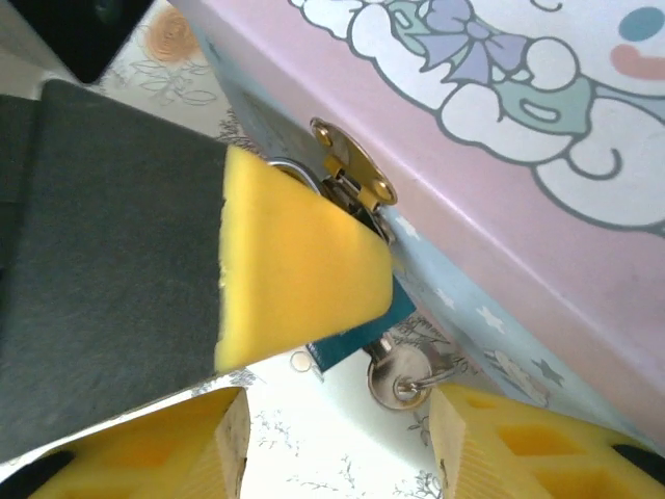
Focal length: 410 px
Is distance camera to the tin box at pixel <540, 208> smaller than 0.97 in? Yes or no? no
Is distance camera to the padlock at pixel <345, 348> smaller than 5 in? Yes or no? yes
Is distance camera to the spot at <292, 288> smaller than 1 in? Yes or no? no
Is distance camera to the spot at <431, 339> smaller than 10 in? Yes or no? yes
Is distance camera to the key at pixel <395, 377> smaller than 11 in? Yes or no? yes
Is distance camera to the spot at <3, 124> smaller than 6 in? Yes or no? yes
